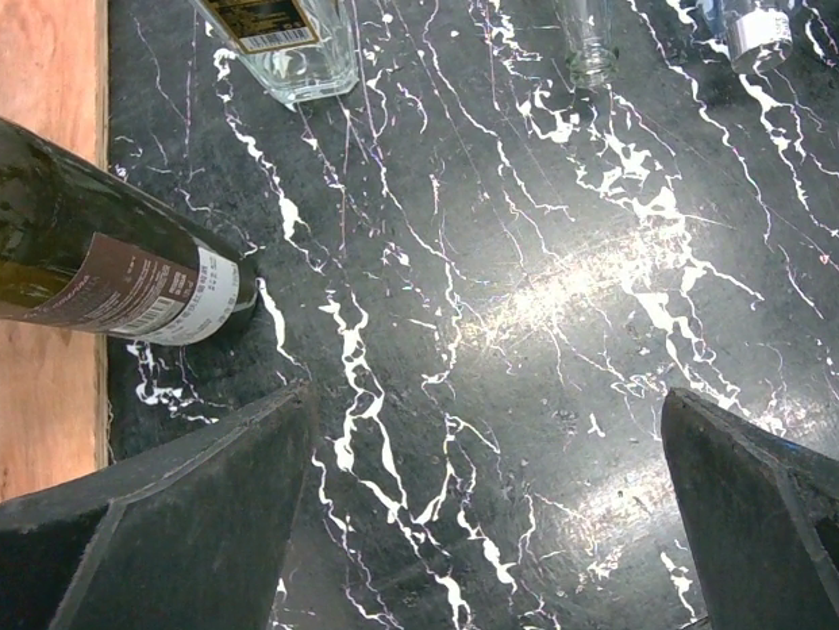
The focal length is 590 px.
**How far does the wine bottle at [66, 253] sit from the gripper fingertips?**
18.3 centimetres

